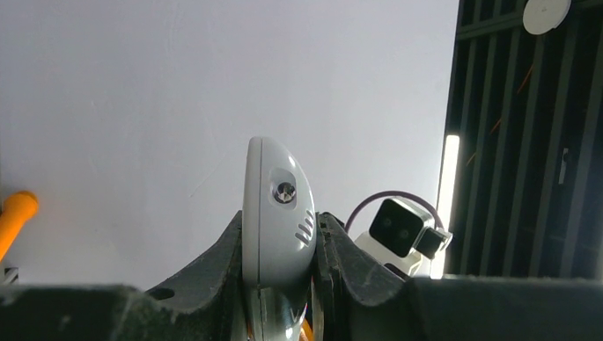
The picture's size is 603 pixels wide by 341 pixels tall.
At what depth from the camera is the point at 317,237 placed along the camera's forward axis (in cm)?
11.4

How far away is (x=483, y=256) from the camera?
2394mm

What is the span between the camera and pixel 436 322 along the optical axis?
34 mm

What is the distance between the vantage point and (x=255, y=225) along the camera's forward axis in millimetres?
99

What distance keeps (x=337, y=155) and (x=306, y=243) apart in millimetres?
753

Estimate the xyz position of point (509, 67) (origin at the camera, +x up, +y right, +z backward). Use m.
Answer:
(0.612, 1.230, -2.264)

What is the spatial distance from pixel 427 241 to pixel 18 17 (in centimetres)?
70.3

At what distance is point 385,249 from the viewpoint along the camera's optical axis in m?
0.337

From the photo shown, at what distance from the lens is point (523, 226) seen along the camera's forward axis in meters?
2.220

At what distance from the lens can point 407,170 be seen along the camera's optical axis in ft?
3.017

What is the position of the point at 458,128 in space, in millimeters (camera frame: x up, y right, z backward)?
(288, 1082, -2642)

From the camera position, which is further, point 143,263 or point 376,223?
point 143,263

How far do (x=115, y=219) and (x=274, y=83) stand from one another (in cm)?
40.5

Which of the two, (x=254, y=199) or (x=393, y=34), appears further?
(x=393, y=34)

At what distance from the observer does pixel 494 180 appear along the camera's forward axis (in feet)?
7.516

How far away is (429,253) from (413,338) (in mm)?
307

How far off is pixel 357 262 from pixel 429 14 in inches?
35.66

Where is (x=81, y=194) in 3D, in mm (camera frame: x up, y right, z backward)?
(-44, -400, -679)

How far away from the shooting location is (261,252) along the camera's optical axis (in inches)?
3.85

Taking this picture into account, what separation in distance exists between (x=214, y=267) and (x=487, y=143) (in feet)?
8.558

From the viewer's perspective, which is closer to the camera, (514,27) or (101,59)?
(101,59)

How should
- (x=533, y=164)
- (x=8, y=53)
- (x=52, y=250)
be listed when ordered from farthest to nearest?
(x=533, y=164)
(x=52, y=250)
(x=8, y=53)

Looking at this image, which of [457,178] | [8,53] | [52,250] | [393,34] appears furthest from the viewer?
[457,178]
